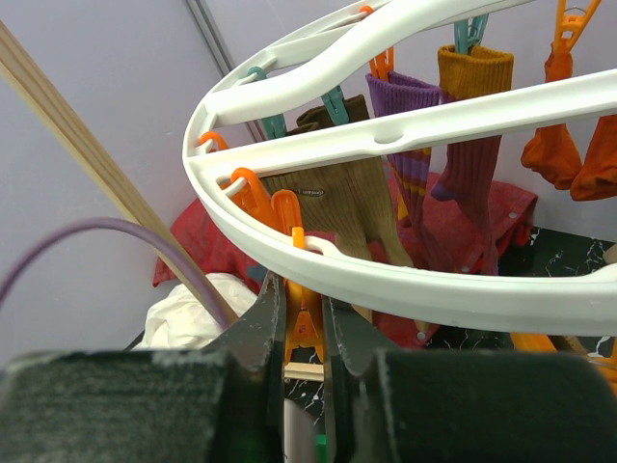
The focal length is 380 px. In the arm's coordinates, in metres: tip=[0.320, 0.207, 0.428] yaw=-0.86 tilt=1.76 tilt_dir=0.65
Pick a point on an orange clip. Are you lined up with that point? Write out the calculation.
Orange clip: pixel (299, 323)
Spot straight below the gripper: (307, 284)
Offset right in the image: about -0.001 m
Offset up in the image: about -0.021 m
Image right, in the arm's axes = (cos(yaw), sin(yaw)) = (cos(-0.86), sin(-0.86)) = (0.652, -0.758)
Image up, in the arm's axes = (-sin(yaw), cos(yaw)) = (0.758, 0.652)
Move = offset right * image right + offset up * image up = -0.001 * (0.652, -0.758) + (-0.021) * (0.758, 0.652) = (-0.017, -0.013) m
Target = tip + move = (0.320, 0.207) + (-0.017, -0.013) = (0.303, 0.194) m
Distance to move = sqrt((-0.017)^2 + (-0.013)^2) = 0.021 m
Lined up (within 0.02 m)? 0.021 >= 0.02, so no
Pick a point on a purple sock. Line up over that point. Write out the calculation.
Purple sock: pixel (397, 95)
Spot straight below the gripper: (307, 284)
Offset right in the image: about 0.071 m
Offset up in the image: about 0.221 m
Image right, in the arm's axes = (cos(yaw), sin(yaw)) = (cos(-0.86), sin(-0.86)) = (0.652, -0.758)
Image up, in the arm's axes = (-sin(yaw), cos(yaw)) = (0.758, 0.652)
Move = offset right * image right + offset up * image up = 0.071 * (0.652, -0.758) + 0.221 * (0.758, 0.652) = (0.214, 0.090) m
Target = tip + move = (0.320, 0.207) + (0.214, 0.090) = (0.534, 0.297) m
Distance to move = sqrt(0.214^2 + 0.090^2) = 0.232 m
Lined up already (within 0.02 m)? 0.232 >= 0.02, so no
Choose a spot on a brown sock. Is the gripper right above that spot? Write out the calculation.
Brown sock: pixel (352, 207)
Spot straight below the gripper: (307, 284)
Offset right in the image: about 0.005 m
Offset up in the image: about 0.203 m
Image right, in the arm's axes = (cos(yaw), sin(yaw)) = (cos(-0.86), sin(-0.86)) = (0.652, -0.758)
Image up, in the arm's axes = (-sin(yaw), cos(yaw)) = (0.758, 0.652)
Move = offset right * image right + offset up * image up = 0.005 * (0.652, -0.758) + 0.203 * (0.758, 0.652) = (0.157, 0.129) m
Target = tip + move = (0.320, 0.207) + (0.157, 0.129) = (0.477, 0.336) m
Distance to move = sqrt(0.157^2 + 0.129^2) = 0.203 m
Lined up (within 0.02 m)? 0.203 >= 0.02, so no
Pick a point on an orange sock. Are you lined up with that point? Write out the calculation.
Orange sock: pixel (554, 154)
Spot straight below the gripper: (307, 284)
Offset right in the image: about 0.198 m
Offset up in the image: about 0.215 m
Image right, in the arm's axes = (cos(yaw), sin(yaw)) = (cos(-0.86), sin(-0.86)) = (0.652, -0.758)
Image up, in the arm's axes = (-sin(yaw), cos(yaw)) = (0.758, 0.652)
Move = offset right * image right + offset up * image up = 0.198 * (0.652, -0.758) + 0.215 * (0.758, 0.652) = (0.292, -0.010) m
Target = tip + move = (0.320, 0.207) + (0.292, -0.010) = (0.612, 0.197) m
Distance to move = sqrt(0.292^2 + (-0.010)^2) = 0.292 m
Lined up (within 0.02 m)? 0.292 >= 0.02, so no
